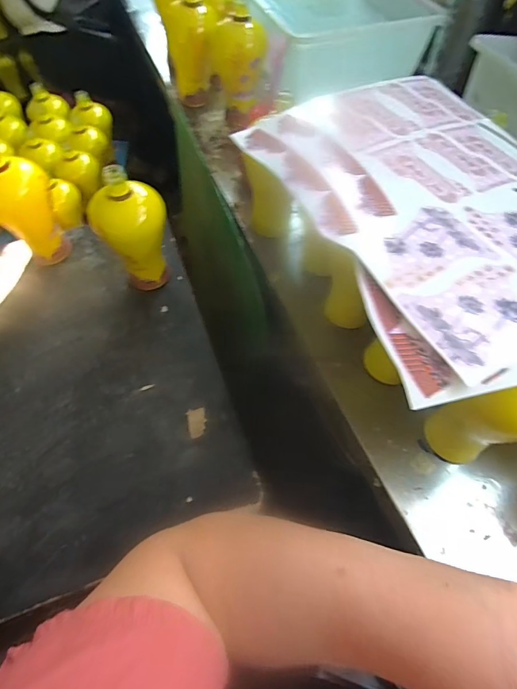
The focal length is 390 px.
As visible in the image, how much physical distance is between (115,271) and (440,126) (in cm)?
56.3

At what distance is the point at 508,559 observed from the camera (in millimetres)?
413

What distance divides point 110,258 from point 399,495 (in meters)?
0.634

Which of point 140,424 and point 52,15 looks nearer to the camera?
point 140,424

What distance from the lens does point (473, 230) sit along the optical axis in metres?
0.376

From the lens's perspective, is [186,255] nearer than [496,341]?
No

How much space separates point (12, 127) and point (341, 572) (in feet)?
4.363

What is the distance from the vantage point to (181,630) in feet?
0.693

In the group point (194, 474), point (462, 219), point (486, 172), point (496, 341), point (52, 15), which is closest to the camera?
point (496, 341)

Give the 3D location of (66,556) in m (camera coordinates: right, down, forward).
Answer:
(-0.239, 0.265, 0.489)

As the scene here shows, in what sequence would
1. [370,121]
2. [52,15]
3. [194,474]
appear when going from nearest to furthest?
[370,121] → [194,474] → [52,15]

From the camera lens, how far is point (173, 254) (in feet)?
2.465

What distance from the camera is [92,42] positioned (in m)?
1.290

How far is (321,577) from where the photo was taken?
21.4 centimetres

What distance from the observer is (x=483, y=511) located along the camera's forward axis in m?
0.440

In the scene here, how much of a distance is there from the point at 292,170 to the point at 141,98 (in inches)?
51.92

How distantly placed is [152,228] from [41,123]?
756mm

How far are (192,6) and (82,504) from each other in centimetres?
88.0

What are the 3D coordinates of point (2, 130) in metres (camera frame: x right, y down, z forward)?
(-0.683, -0.571, 1.071)

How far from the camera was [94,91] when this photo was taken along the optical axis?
1381mm

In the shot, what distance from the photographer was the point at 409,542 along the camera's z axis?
434mm

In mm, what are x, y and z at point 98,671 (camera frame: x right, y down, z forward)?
(-72, 147, 175)

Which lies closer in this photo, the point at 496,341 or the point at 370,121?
the point at 496,341
